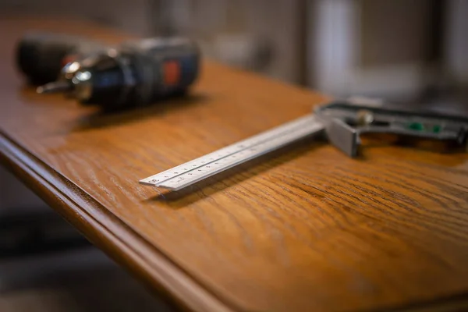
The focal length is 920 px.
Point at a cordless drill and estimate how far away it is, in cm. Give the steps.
Pixel: (122, 71)
Endpoints: (23, 71), (198, 68)
Span in the image = √((198 − 23)² + (71 − 68)²) = 175 px
True span ≈ 17.4 cm
Depth = focal length × true span ÷ span in the image = 920 × 17.4 ÷ 175 = 91.5 cm
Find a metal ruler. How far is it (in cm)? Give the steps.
Pixel: (235, 154)
Endpoints: (141, 183), (320, 122)
Span in the image = √((320 − 141)² + (183 − 122)²) = 189 px
True span ≈ 15.3 cm
Depth = focal length × true span ÷ span in the image = 920 × 15.3 ÷ 189 = 74.5 cm
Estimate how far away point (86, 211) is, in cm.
65.1
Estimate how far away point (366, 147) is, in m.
0.783
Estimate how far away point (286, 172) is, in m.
0.720
